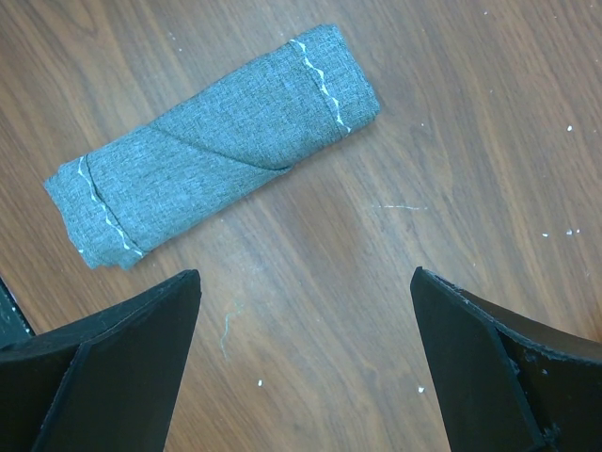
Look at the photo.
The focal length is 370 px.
Q1. I need to know if the spot at (246, 322) is closer than 10 cm to the camera. Reply YES or NO.
A1. NO.

Q2. I need to know if the spot at (464, 34) is closer than 50 cm to the camera. Reply YES or NO.
A2. YES.

Q3. I need to know if the spot at (322, 425) is closer than 50 cm to the camera. Reply YES or NO.
A3. YES.

Q4. I need to know if the spot at (581, 296) is closer than 51 cm to the camera. Reply YES or NO.
A4. YES.

